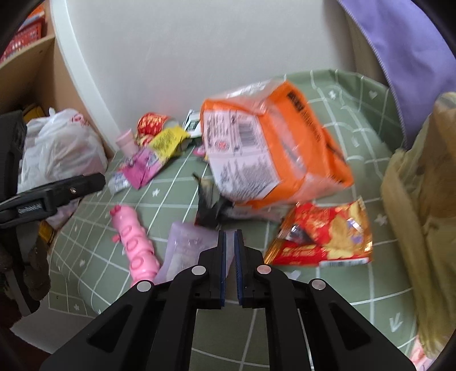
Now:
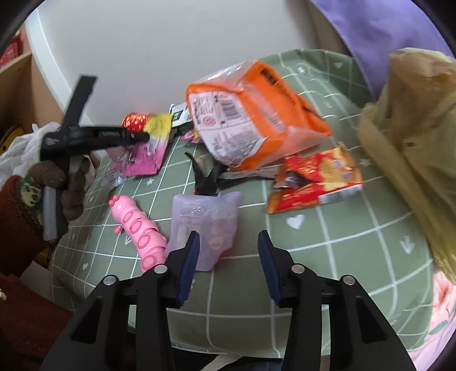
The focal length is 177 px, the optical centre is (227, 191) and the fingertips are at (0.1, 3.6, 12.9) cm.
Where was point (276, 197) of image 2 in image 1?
[277, 246]
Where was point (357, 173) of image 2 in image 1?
[368, 236]
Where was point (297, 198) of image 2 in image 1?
[297, 258]
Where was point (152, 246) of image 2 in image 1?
[144, 269]
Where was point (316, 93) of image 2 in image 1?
[345, 126]
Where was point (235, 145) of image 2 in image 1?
[243, 183]
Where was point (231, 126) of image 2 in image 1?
[245, 155]
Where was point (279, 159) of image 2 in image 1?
[290, 203]
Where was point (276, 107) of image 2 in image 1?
[297, 140]
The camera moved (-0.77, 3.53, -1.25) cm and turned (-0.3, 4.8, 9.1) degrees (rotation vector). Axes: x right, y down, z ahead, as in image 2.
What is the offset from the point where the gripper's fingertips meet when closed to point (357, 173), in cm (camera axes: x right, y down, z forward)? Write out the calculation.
Same point in image 1: (368, 236)
Lens distortion: too large to triangulate
Depth by eye ≈ 12.4 cm
Right of the camera ≈ 11.4 cm
Down from the camera ≈ -1.6 cm
Offset = (right, down, depth) - fingertips = (11.4, -1.6, 12.4) - (0.1, 3.6, 12.9) = (11.3, -5.2, -0.5) cm
Would the fingertips close on that exact spot? no
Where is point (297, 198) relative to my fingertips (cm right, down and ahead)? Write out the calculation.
Same point in image 1: (297, 258)
Lens distortion: too large to triangulate
Depth by eye ≈ 14.2 cm
Right of the camera ≈ 5.9 cm
Down from the camera ≈ 0.6 cm
Offset = (right, down, depth) - fingertips = (5.9, 0.6, 14.2) - (0.1, 3.6, 12.9) = (5.8, -3.0, 1.3) cm
Would the fingertips close on that exact spot? no
